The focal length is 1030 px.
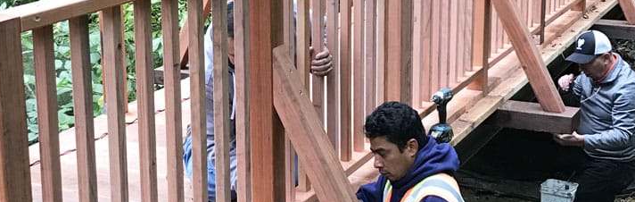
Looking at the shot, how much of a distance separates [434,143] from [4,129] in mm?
1925

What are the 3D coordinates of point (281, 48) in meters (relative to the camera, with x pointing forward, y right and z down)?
(3.37, -0.12, -0.17)

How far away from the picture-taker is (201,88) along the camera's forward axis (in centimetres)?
302

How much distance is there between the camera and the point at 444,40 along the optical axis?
16.5 ft

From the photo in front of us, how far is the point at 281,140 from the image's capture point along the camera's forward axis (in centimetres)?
352

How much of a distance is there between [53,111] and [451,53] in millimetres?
3034

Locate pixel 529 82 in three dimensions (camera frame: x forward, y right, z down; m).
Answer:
(6.10, 1.24, -0.11)

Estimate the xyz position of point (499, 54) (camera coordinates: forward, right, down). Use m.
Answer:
(5.90, 1.03, -0.26)

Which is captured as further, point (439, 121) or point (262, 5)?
point (439, 121)

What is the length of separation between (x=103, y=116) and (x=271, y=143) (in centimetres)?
217

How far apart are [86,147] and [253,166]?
3.41ft

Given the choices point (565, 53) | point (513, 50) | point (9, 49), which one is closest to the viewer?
point (9, 49)

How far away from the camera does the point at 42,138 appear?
242 cm

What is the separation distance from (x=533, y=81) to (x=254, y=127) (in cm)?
270

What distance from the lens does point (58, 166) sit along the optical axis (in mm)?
2449

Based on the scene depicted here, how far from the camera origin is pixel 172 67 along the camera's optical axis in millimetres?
2834

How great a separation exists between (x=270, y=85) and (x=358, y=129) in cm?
92

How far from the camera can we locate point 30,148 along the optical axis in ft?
16.2

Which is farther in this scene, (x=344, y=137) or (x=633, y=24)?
(x=633, y=24)

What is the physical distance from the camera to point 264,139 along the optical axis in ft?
11.3

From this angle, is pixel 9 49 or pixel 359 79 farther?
pixel 359 79

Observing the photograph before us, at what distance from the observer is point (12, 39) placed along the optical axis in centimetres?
217

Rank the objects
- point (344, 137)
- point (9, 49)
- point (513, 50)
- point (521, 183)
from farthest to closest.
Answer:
point (521, 183), point (513, 50), point (344, 137), point (9, 49)
